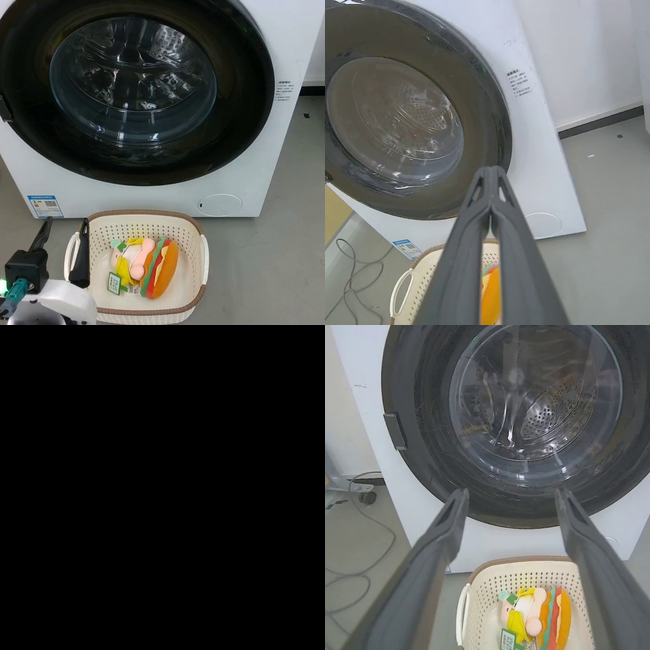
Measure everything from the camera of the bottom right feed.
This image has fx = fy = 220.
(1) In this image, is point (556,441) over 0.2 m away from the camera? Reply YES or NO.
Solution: YES.
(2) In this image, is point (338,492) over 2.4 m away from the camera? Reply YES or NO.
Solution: NO.
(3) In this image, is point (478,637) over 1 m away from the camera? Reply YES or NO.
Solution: NO.
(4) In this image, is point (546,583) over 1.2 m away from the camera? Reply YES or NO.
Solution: NO.
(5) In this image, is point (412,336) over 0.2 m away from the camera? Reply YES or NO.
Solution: YES.
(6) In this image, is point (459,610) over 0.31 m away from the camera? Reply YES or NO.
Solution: YES.
